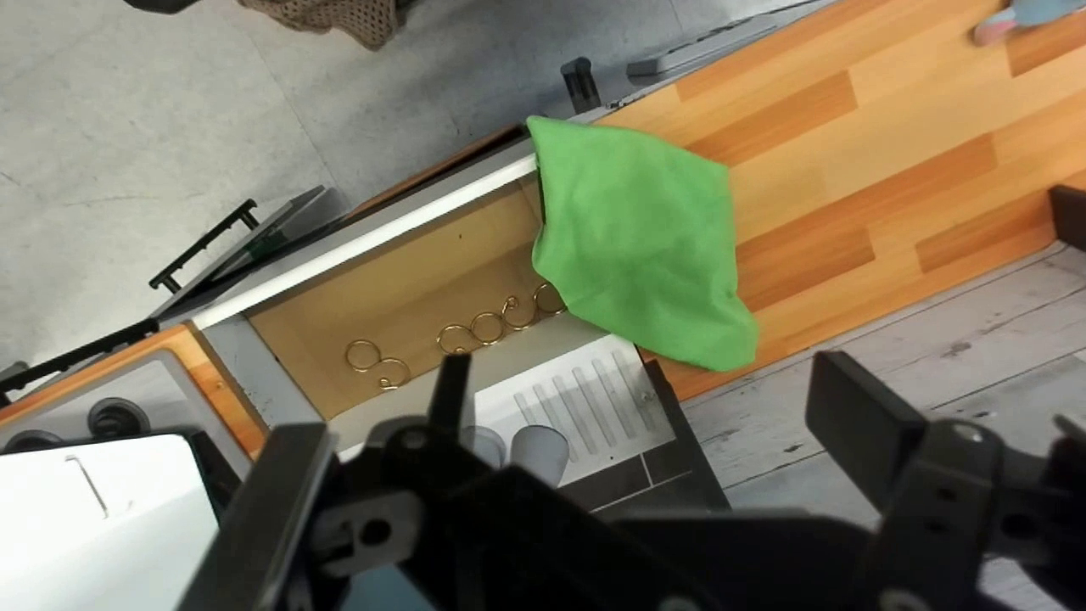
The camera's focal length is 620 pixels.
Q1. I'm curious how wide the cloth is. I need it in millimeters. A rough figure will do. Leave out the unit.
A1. 166

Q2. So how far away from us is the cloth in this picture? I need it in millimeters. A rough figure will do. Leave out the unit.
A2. 487

